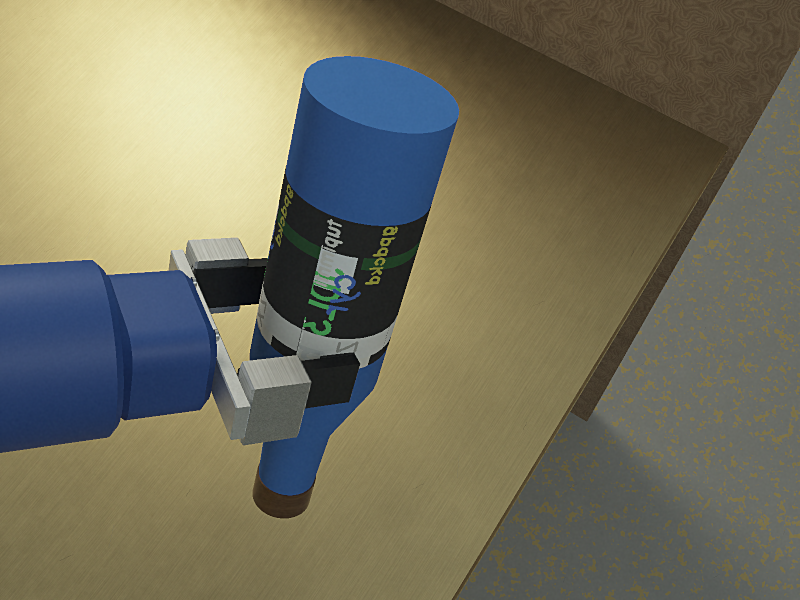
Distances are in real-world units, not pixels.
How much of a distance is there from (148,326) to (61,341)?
0.04 m

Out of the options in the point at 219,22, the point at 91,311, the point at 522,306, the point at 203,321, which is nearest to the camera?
the point at 91,311

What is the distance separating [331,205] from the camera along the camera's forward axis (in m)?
0.36

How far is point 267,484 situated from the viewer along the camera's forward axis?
475mm

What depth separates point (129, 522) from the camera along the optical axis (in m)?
0.68

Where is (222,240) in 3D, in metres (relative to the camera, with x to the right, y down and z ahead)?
(-0.080, -0.027, 0.435)

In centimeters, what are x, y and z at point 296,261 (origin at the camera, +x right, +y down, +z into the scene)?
(-4.1, -1.5, 37.9)

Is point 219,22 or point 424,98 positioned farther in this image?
point 219,22

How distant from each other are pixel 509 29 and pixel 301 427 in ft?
1.84

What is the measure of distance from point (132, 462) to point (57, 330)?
0.38 m

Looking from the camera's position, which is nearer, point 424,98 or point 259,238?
point 424,98

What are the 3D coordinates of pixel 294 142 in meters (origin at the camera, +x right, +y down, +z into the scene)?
(-0.040, -0.060, 0.364)

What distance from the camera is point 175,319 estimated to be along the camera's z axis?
375 mm

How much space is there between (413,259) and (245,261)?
83mm

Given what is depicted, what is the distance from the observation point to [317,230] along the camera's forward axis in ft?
1.20

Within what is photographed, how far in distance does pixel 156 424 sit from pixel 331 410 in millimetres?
333

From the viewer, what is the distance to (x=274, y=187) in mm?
811

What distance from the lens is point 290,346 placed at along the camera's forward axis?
402 mm

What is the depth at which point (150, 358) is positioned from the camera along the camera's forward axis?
364 mm

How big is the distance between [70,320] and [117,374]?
2.6cm

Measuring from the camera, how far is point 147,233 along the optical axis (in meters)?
0.79

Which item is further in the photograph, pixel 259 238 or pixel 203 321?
pixel 259 238

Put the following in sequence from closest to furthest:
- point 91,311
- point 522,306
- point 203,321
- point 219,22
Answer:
point 91,311
point 203,321
point 522,306
point 219,22
